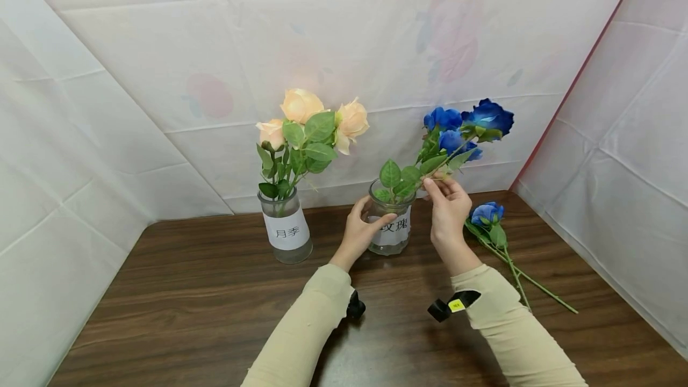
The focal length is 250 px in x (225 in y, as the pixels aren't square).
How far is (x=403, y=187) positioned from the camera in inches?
19.25

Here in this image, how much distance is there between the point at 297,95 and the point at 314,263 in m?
0.38

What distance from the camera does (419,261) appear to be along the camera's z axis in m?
0.56

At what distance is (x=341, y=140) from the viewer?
0.41 m

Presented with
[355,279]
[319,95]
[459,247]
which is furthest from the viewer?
[355,279]

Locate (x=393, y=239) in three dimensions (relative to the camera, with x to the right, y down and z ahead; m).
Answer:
(0.084, 0.107, 0.519)

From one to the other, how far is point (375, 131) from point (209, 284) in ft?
1.61

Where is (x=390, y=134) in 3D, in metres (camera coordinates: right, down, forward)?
(0.083, -0.141, 0.549)

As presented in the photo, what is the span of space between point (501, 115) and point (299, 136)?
300 mm

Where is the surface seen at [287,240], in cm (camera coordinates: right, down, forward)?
(-12.6, 10.2, 48.8)

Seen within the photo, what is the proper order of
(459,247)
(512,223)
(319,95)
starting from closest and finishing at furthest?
(459,247) → (319,95) → (512,223)

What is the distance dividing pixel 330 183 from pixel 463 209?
0.34 m

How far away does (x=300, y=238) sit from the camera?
1.648 ft

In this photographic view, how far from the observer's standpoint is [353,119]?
0.40 m

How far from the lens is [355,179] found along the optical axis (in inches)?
25.50

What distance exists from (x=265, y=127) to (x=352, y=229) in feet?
0.81

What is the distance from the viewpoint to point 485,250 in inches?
23.02

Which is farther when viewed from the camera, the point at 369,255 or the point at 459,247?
the point at 369,255

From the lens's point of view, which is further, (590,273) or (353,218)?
(590,273)

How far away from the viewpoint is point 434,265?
1.802 ft

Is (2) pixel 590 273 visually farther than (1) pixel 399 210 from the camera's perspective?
Yes

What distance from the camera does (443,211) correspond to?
15.41 inches

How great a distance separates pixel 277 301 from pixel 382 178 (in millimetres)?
334
